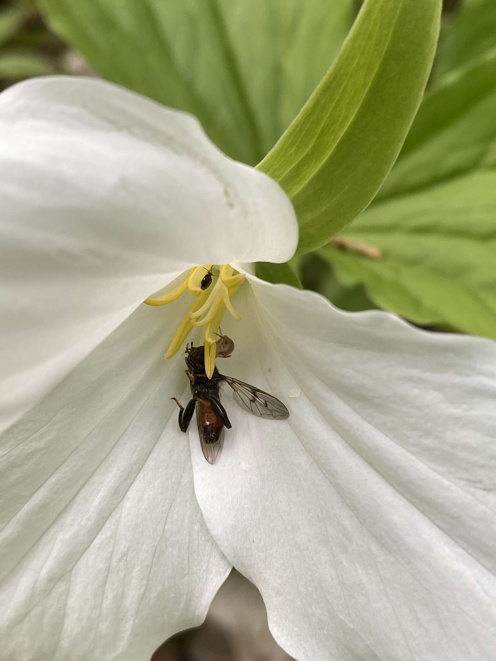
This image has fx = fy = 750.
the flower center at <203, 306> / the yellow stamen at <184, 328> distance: 5 mm
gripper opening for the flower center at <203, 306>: 12 mm
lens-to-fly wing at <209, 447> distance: 96 mm
